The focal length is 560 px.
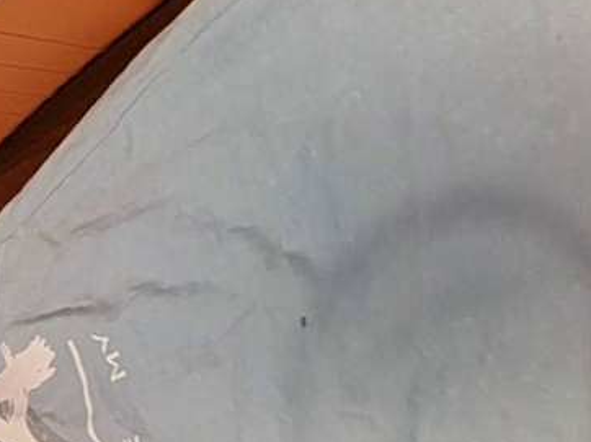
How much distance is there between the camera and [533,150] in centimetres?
13.1

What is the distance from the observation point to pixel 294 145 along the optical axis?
178 millimetres

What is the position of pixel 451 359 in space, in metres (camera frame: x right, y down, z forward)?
(0.040, 0.036, 0.138)

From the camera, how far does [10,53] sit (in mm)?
223

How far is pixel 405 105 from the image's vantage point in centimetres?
15.6

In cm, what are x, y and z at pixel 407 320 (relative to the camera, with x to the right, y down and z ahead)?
(3.0, 2.7, 14.7)

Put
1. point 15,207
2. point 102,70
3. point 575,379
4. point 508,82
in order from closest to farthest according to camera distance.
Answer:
point 575,379 → point 508,82 → point 102,70 → point 15,207

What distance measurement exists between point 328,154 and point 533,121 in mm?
63

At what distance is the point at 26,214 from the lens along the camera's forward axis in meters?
0.292

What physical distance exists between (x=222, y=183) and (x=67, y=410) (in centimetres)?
14.6

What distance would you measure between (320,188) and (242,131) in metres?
0.041

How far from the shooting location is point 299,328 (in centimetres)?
16.9

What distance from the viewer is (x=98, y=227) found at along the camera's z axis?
0.242 m

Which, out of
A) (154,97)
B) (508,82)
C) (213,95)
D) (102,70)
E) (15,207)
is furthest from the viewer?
(15,207)

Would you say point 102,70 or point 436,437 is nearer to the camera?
point 436,437

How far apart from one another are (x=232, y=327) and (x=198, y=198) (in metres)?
0.049

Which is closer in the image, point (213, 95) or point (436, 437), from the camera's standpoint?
point (436, 437)

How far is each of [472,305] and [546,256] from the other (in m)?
0.023

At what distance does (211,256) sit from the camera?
19.5 centimetres

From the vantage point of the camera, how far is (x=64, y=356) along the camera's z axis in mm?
252

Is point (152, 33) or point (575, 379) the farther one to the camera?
point (152, 33)

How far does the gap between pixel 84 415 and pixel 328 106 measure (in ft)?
0.591

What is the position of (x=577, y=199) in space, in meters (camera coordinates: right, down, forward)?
(0.068, -0.006, 0.123)
